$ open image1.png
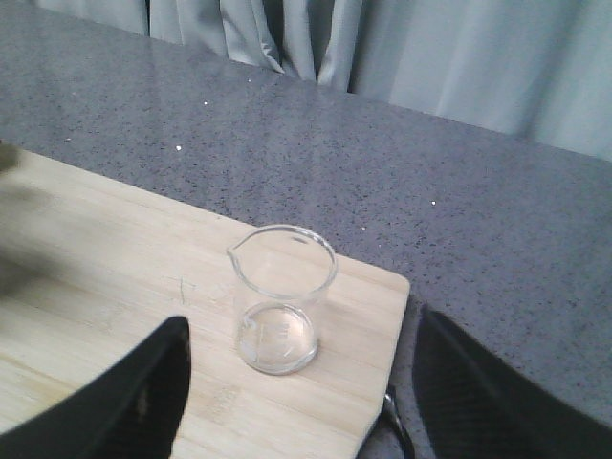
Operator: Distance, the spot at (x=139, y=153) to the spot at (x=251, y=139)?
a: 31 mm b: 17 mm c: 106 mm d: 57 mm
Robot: c: 106 mm
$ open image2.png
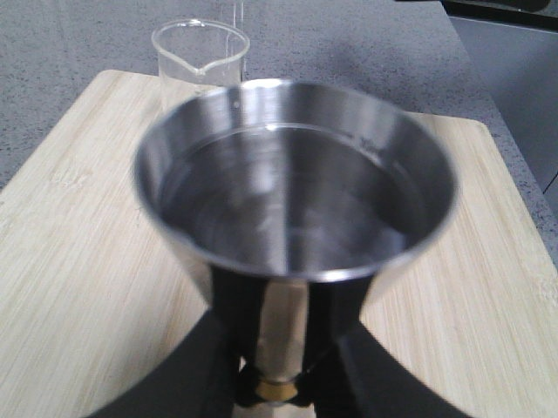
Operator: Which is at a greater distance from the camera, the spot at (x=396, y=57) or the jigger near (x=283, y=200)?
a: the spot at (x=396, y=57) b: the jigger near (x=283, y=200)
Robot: a: the spot at (x=396, y=57)
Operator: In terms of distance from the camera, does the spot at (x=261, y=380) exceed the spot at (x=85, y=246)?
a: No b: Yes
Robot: a: No
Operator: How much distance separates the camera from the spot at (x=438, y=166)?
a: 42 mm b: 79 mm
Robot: b: 79 mm
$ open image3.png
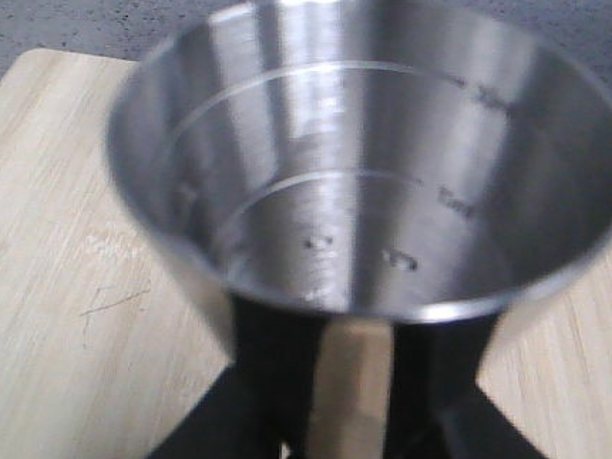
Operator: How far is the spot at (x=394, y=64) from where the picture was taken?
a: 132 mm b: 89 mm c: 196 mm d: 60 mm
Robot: b: 89 mm
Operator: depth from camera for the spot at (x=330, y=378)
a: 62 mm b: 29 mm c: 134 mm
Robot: a: 62 mm
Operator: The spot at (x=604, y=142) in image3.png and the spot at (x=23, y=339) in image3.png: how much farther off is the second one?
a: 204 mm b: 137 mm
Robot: b: 137 mm
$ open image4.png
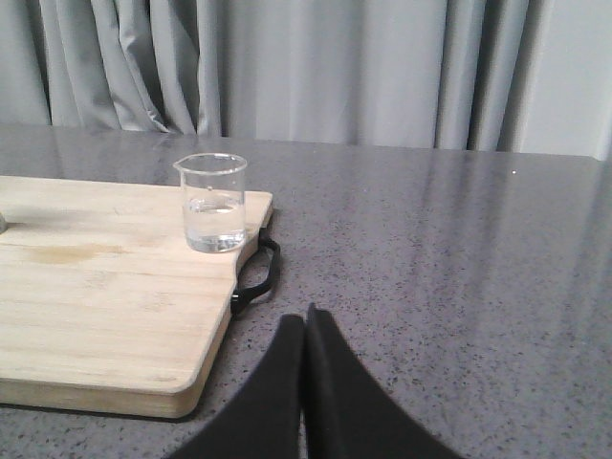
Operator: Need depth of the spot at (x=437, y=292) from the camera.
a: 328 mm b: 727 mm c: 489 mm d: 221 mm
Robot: a: 328 mm
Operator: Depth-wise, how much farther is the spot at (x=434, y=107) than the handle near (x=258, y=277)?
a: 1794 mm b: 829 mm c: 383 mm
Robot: c: 383 mm
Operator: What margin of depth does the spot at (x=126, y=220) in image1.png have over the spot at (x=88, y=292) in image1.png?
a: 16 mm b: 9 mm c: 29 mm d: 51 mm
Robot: d: 51 mm
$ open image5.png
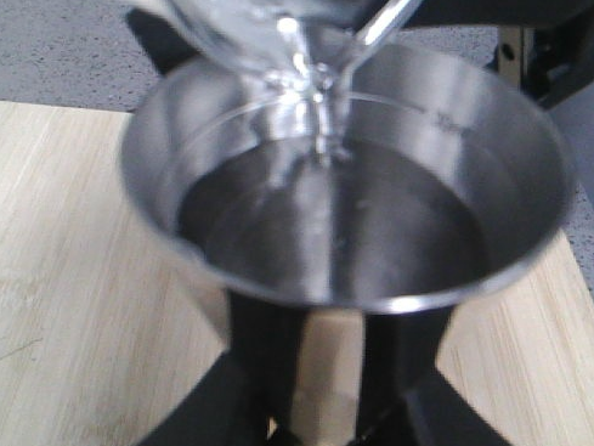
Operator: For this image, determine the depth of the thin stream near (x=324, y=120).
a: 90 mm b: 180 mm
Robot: a: 90 mm
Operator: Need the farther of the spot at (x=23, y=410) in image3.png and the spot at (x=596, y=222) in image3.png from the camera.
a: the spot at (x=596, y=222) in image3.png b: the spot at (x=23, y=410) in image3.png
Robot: b: the spot at (x=23, y=410) in image3.png
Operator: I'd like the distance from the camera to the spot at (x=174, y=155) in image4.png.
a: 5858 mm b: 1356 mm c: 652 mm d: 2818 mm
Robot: c: 652 mm
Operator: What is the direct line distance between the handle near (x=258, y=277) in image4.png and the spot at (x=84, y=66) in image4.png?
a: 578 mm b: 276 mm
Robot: a: 578 mm
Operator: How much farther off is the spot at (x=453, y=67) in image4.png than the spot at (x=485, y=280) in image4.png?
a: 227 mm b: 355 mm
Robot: b: 355 mm
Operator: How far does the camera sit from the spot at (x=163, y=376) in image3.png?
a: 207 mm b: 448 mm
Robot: a: 207 mm
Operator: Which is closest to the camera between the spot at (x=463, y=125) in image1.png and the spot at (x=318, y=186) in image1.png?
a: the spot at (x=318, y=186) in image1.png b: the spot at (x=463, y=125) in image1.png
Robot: a: the spot at (x=318, y=186) in image1.png
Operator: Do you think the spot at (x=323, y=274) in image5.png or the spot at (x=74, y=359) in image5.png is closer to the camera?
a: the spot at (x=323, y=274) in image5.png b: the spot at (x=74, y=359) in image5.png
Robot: a: the spot at (x=323, y=274) in image5.png
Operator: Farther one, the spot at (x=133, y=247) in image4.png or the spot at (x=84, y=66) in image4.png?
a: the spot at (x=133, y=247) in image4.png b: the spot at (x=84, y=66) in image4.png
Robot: b: the spot at (x=84, y=66) in image4.png
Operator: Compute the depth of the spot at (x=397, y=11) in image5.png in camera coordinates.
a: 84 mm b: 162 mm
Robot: a: 84 mm
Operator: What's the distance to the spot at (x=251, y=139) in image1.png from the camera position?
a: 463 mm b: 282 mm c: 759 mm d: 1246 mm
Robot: a: 463 mm
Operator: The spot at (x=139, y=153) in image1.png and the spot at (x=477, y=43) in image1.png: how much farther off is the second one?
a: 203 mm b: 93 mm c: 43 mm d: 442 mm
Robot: b: 93 mm
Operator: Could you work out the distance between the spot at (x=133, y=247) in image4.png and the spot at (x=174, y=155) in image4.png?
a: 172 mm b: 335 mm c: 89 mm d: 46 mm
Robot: b: 335 mm
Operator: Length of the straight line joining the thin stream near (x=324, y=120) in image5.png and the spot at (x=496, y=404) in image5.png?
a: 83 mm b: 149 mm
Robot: b: 149 mm
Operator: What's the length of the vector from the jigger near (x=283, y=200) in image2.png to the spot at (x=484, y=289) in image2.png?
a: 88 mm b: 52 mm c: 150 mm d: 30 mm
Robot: c: 150 mm
